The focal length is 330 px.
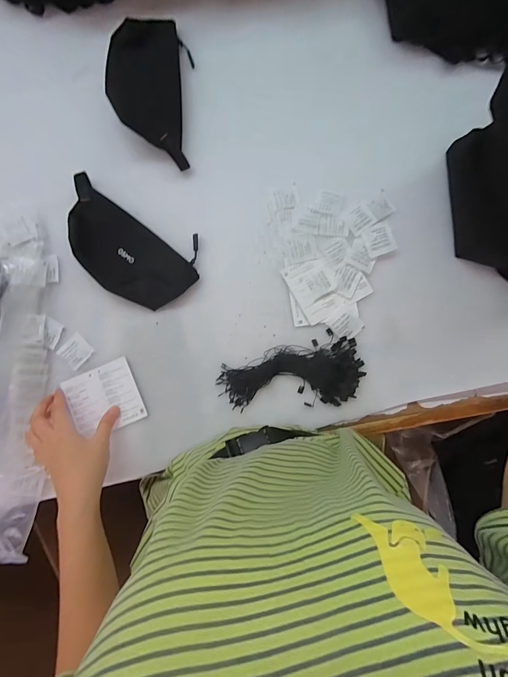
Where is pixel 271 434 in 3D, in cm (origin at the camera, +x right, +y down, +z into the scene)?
(2.1, 11.9, 40.5)

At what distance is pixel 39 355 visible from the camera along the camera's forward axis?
0.454 m

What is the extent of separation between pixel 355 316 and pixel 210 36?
461 mm

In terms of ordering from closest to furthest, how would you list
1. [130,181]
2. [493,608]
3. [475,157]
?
1. [493,608]
2. [475,157]
3. [130,181]

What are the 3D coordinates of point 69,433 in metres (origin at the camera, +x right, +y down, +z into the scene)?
(-0.224, 0.115, 0.395)

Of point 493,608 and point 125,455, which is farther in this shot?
point 125,455

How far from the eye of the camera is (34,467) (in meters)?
0.444

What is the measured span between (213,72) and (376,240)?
341 millimetres

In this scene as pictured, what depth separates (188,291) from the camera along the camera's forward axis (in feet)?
1.507

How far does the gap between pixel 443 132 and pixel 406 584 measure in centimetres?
53.2

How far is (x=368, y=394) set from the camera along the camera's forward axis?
44.6 cm

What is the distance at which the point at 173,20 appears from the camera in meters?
0.471

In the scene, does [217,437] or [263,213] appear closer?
[217,437]

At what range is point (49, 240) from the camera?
469mm

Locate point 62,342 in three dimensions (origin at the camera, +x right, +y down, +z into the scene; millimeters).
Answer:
(-271, 6, 462)

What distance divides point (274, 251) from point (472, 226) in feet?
0.838

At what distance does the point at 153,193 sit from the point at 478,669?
21.04 inches

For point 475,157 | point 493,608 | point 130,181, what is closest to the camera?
point 493,608

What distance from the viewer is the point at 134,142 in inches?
18.02

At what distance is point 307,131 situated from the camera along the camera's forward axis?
18.56 inches

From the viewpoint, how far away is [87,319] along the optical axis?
0.462m

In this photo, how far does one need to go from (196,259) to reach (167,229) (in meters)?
0.059
